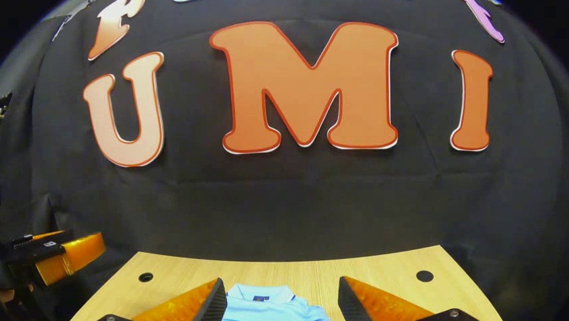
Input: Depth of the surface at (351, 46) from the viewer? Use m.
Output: 0.361
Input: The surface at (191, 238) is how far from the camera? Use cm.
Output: 57.7
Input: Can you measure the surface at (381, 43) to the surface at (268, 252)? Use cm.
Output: 67.3
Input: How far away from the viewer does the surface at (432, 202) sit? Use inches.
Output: 19.0
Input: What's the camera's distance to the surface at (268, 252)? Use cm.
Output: 57.3
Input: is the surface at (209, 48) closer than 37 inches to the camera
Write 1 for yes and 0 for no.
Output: 1
